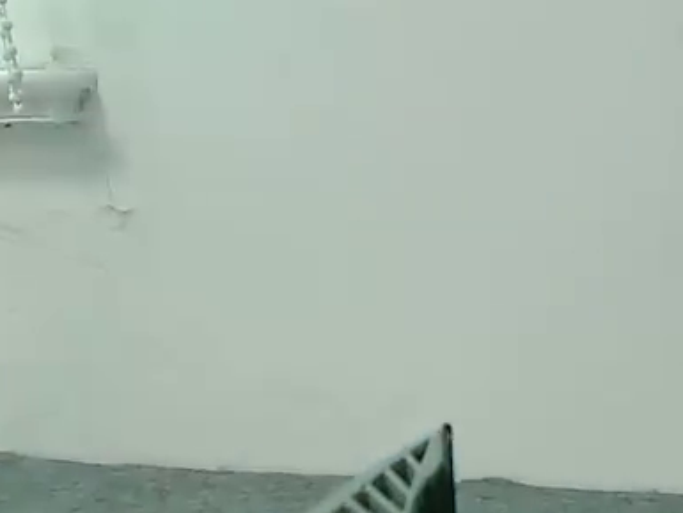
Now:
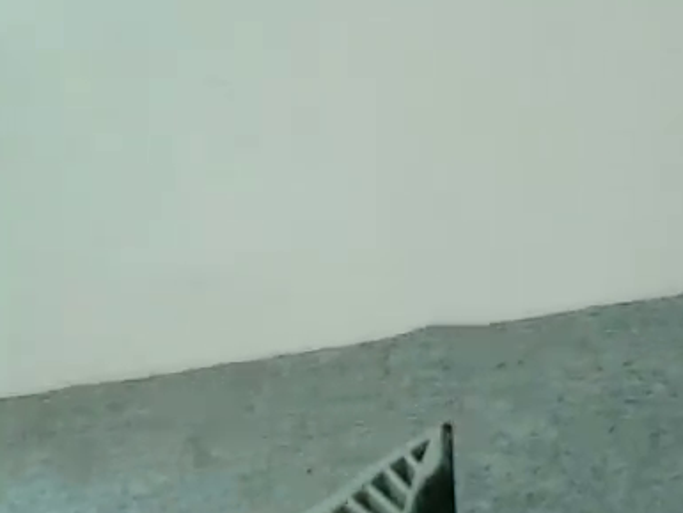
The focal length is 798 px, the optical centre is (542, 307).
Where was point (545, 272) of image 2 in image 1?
[617, 447]
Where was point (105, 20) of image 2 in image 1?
[279, 149]
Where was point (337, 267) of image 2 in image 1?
[422, 402]
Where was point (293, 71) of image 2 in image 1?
[428, 221]
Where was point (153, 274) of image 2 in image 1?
[253, 375]
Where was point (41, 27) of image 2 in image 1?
[222, 144]
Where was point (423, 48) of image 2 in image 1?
[548, 222]
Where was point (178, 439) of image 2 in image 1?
out of view
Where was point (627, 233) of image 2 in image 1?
out of view
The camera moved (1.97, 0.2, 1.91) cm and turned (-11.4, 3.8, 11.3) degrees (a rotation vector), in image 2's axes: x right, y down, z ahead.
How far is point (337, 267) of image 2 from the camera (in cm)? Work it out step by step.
Match in image 1: (422, 402)
Lens distortion: small
With the camera's turn undone = (422, 402) rotated by (11.4, -3.8, -11.3) degrees = (374, 271)
Shift in x = 374 − 337 = 37 px
Pixels from centre = 374 − 542 = -168 px
Depth = (focal length × move right − pixels from centre × move ahead) / shift = (798 × 1.97 − (-168) × 1.91) / 37 = (1572.06 − (-320.88)) / 37 = 1892.94 / 37 = 51.2 cm
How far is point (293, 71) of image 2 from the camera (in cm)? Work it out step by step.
Match in image 1: (428, 221)
Lens distortion: small
With the camera's turn undone = (428, 221) rotated by (11.4, -3.8, -11.3) degrees = (336, 85)
Shift in x = 336 − 293 = 43 px
Pixels from centre = 336 − 542 = -206 px
Depth = (focal length × move right − pixels from centre × move ahead) / shift = (798 × 1.97 − (-206) × 1.91) / 43 = (1572.06 − (-393.46)) / 43 = 1965.52 / 43 = 45.7 cm
